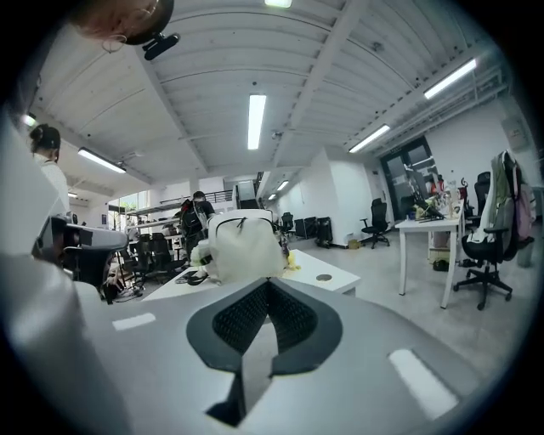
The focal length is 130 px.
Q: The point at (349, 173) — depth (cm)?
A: 318.9 cm
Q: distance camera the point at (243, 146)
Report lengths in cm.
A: 279.5 cm
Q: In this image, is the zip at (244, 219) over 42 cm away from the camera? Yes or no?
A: yes
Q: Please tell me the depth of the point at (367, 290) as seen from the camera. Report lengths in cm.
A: 121.5 cm
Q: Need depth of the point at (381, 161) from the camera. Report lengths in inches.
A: 138.8 in
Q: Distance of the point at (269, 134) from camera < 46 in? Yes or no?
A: no
